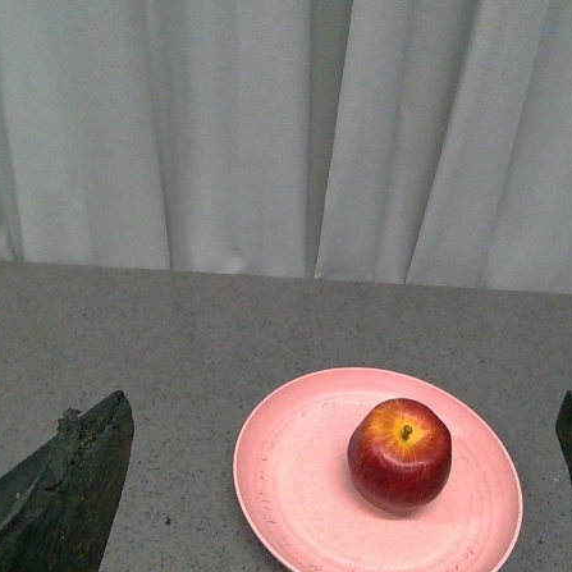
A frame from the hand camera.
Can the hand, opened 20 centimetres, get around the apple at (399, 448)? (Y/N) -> Y
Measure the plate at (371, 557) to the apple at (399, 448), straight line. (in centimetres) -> Going straight from the plate at (371, 557) to the apple at (399, 448) covers 8.2 centimetres.
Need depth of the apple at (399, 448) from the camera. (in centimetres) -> In camera coordinates, the apple at (399, 448) has a depth of 36.6 centimetres.
